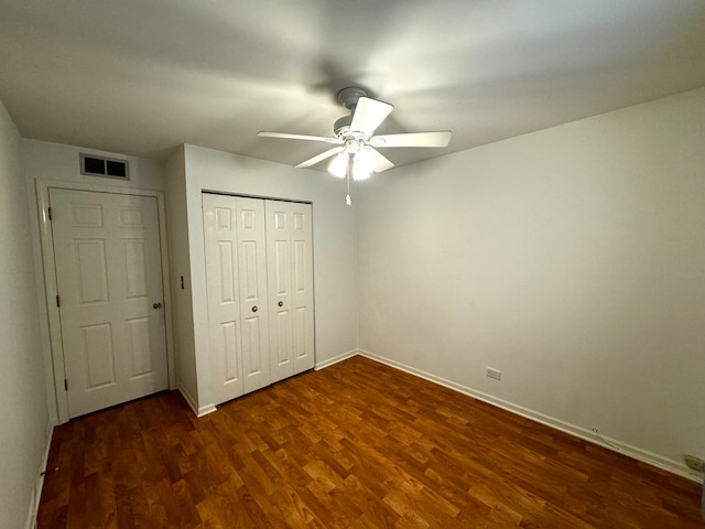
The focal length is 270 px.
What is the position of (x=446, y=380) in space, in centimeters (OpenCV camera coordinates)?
(97, 120, 277)

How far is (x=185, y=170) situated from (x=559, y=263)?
3058 millimetres

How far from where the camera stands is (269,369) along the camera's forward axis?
2822 millimetres

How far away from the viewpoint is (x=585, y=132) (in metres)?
1.90

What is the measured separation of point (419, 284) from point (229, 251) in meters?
1.96

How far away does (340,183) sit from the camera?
336cm

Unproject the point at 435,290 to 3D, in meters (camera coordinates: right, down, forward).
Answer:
(0.87, 0.27, 2.81)

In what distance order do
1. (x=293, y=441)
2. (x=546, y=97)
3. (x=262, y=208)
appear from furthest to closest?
1. (x=262, y=208)
2. (x=293, y=441)
3. (x=546, y=97)

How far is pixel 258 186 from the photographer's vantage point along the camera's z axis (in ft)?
8.60

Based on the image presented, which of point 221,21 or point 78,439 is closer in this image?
point 221,21

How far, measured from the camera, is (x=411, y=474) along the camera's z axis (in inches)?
67.6

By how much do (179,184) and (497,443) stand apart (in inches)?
130

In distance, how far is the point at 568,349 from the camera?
2043 mm

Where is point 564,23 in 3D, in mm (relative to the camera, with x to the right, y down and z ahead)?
(847, -961, 1070)

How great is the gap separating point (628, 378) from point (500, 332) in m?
0.81

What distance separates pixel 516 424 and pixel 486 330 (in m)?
0.76

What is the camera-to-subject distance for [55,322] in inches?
86.6

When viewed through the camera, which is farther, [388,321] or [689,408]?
[388,321]

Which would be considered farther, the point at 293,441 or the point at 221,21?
the point at 293,441

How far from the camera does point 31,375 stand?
1.75 m

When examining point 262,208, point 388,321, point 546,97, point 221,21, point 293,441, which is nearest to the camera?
point 221,21

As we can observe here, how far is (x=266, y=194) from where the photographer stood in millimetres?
2678

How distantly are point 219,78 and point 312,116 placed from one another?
582 millimetres
